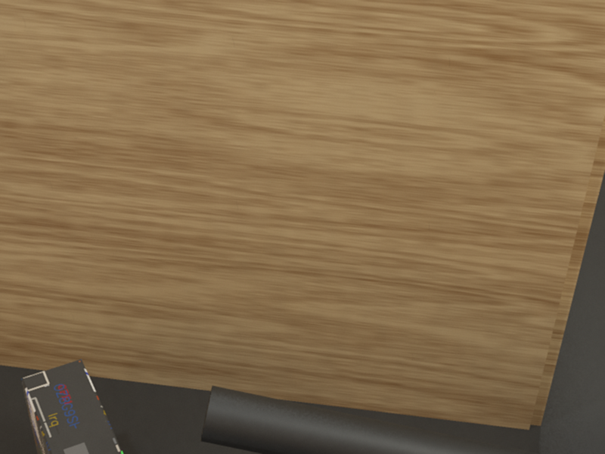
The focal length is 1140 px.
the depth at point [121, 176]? 0.507 meters
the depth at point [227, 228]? 0.518 meters
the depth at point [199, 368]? 0.585 meters
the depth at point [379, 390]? 0.577 meters
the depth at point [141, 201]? 0.515 meters
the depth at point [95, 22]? 0.455 meters
